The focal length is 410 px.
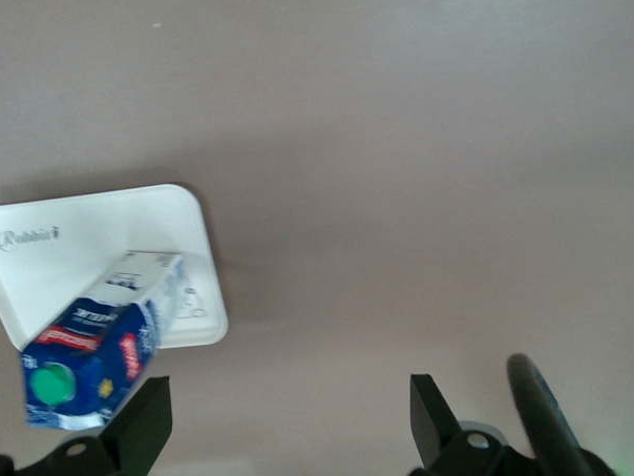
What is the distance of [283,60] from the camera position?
42.3cm

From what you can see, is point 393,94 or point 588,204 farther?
point 588,204

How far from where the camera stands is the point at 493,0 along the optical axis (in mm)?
393

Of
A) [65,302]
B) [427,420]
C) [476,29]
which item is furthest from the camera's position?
[65,302]

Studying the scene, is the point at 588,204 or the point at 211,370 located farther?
the point at 211,370

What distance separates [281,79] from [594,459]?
0.414 metres

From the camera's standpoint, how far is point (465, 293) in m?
0.509

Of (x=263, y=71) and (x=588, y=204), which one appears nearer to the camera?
(x=263, y=71)

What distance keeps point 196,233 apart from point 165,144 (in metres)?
0.109

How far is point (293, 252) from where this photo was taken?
501 millimetres

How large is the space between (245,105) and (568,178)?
369mm

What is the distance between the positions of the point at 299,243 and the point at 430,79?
23.4 cm

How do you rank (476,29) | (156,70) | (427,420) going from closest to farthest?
(427,420) → (476,29) → (156,70)

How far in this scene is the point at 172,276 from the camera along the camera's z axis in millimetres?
475

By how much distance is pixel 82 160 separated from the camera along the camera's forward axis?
0.471 m

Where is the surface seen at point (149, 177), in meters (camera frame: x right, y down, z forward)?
(-0.197, -0.072, 0.475)

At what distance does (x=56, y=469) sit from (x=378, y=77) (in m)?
0.417

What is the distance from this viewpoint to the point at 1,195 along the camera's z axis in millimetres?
491

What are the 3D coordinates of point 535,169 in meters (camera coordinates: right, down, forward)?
(0.244, -0.076, 0.450)

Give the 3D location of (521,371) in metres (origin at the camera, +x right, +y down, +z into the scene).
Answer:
(0.065, 0.042, 0.128)

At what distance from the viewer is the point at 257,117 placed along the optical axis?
445 mm

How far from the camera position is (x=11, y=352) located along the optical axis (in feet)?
1.861

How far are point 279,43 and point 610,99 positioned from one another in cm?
35.1
